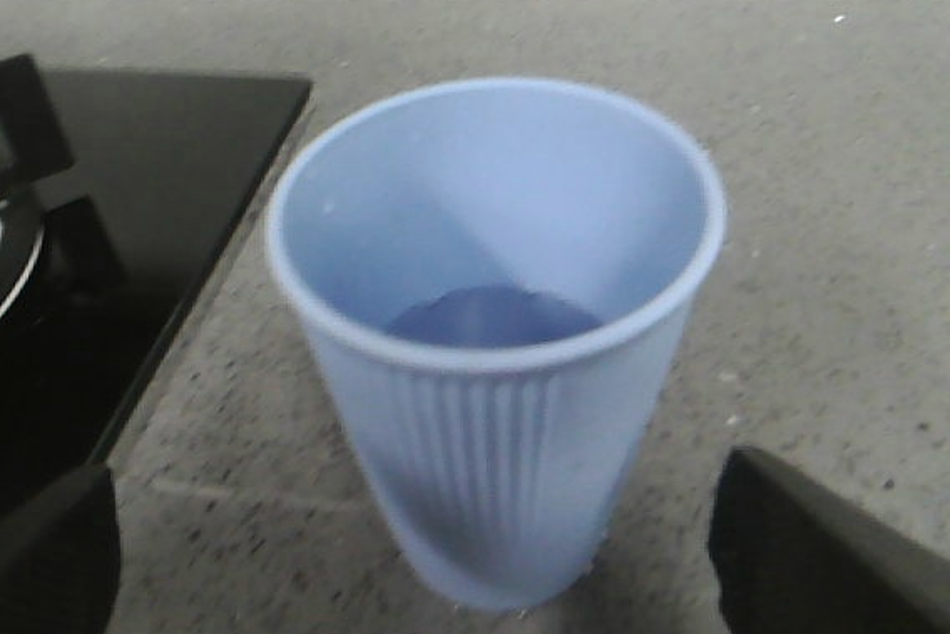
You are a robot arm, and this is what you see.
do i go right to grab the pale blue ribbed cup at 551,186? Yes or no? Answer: Yes
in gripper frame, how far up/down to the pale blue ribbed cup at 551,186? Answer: 2.7 cm up
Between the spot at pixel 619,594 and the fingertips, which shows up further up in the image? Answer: The fingertips
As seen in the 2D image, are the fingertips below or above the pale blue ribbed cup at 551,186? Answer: Below
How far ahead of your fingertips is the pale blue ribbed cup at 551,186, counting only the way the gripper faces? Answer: 8.9 cm
